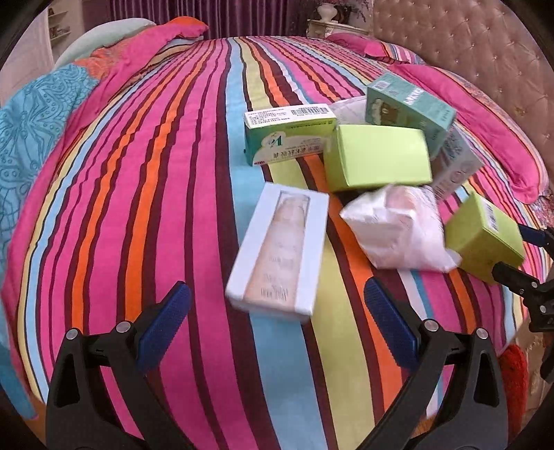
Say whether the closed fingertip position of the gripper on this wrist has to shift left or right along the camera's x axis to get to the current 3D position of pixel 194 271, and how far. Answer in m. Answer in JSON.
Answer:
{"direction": "left", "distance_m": 0.058}

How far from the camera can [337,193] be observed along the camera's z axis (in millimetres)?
187

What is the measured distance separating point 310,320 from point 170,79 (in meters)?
0.546

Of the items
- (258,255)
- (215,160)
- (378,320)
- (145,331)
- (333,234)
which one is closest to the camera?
(145,331)

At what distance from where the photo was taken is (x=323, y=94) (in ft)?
1.031

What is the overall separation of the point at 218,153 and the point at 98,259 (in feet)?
0.533

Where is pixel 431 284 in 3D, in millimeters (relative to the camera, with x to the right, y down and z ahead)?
(130, 50, 139)

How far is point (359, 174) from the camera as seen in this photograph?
14.1 centimetres

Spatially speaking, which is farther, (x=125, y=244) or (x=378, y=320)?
(x=125, y=244)

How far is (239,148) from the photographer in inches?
8.52

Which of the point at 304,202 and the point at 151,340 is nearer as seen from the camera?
the point at 151,340

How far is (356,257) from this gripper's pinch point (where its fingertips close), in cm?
6.5

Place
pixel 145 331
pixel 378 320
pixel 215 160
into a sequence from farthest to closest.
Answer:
pixel 215 160
pixel 378 320
pixel 145 331

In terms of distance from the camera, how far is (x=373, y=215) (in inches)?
4.80

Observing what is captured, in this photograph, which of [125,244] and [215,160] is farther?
[215,160]

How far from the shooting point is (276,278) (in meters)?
0.109

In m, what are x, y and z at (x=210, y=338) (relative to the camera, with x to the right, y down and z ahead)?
(-0.043, 0.072, 0.117)

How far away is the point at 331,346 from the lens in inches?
4.60

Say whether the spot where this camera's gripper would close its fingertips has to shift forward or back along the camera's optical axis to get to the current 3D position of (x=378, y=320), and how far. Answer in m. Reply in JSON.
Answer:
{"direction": "back", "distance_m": 0.043}

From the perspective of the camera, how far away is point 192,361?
0.353ft

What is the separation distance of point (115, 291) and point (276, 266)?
13.1 centimetres

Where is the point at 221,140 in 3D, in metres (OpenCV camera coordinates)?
(-0.064, -0.097, 0.224)

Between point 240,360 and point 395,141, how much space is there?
0.192 meters

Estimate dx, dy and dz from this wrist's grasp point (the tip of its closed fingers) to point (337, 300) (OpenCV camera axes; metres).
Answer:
(0.041, 0.016, 0.003)

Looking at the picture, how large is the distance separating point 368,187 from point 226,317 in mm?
133

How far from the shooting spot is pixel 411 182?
5.54 inches

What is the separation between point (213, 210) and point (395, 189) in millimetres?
142
